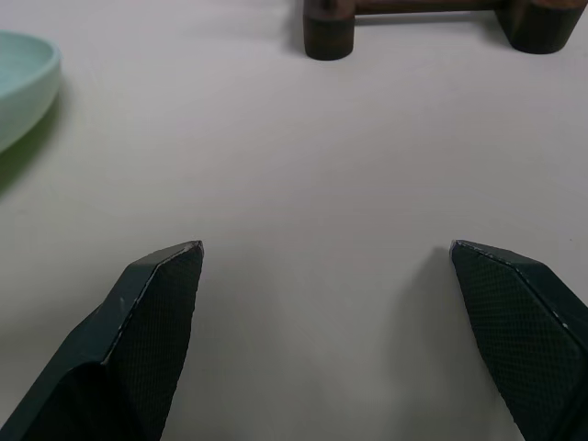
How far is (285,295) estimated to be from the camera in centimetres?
10.0

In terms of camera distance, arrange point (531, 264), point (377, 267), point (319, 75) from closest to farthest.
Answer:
point (531, 264)
point (377, 267)
point (319, 75)

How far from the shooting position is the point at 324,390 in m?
0.09

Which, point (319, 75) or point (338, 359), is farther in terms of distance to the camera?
point (319, 75)

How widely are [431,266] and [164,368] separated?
74 millimetres

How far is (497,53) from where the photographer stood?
168 millimetres

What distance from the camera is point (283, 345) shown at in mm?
92

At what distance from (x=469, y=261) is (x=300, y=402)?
53mm

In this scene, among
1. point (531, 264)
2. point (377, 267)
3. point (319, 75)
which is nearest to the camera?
point (531, 264)

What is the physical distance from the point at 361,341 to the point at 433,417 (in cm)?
2.3

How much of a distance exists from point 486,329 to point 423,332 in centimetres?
1.6

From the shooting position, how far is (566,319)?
0.202 feet

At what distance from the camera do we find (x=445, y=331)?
0.305ft

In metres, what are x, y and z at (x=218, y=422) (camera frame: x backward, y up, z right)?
(-0.081, -0.045, -0.017)

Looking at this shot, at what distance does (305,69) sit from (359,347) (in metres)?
0.13

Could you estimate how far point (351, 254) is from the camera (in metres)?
0.11

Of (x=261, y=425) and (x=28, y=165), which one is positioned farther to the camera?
(x=28, y=165)

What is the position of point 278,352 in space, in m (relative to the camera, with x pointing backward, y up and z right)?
(-0.091, -0.033, -0.004)

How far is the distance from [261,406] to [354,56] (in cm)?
15.6

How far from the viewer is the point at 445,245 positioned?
0.11m

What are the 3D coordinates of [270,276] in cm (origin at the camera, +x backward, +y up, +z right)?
(-10.4, -1.5, -0.7)

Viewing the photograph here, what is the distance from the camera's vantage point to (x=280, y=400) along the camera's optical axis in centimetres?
8.4
